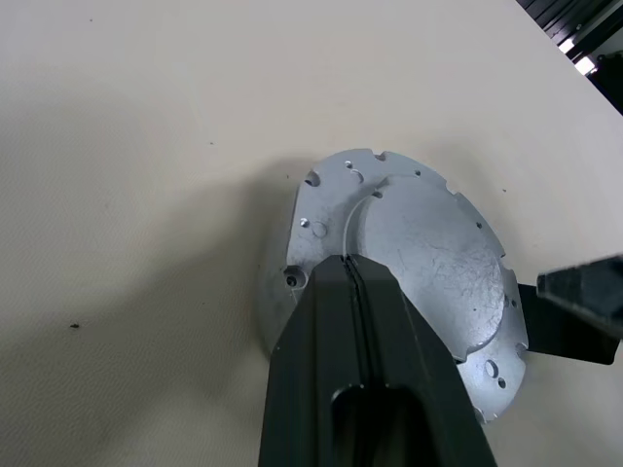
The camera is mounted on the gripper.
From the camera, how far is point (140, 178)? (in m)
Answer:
approx. 0.122 m
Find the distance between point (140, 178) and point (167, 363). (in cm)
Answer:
approx. 5.8 cm
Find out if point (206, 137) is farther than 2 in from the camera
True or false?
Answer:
true
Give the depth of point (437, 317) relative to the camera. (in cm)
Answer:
approx. 11.1 cm
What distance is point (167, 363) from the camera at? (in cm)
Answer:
approx. 10.4 cm
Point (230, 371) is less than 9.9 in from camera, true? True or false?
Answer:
true
